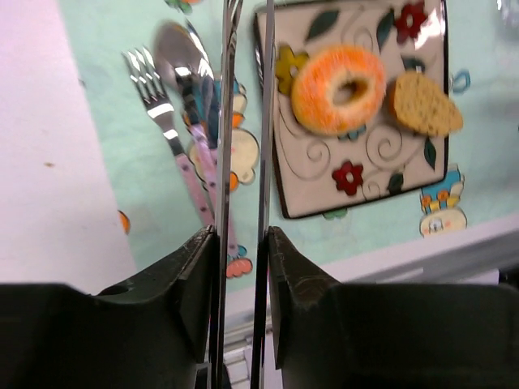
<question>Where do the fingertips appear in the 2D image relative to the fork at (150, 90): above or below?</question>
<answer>below</answer>
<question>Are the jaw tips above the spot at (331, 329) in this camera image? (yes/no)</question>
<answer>yes</answer>
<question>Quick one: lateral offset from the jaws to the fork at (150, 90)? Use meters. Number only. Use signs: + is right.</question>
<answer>-0.091</answer>
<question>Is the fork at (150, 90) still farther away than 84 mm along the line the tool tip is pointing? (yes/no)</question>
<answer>yes</answer>
